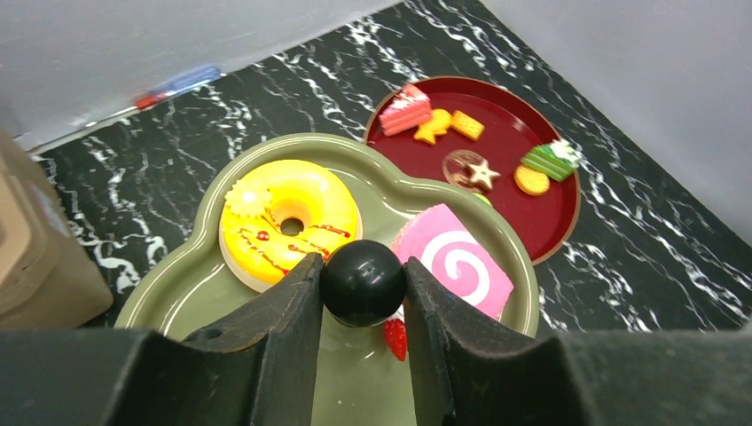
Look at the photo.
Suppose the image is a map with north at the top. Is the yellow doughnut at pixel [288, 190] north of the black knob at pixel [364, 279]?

Yes

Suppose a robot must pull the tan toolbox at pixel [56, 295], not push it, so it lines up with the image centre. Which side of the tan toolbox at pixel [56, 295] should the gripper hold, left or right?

Right

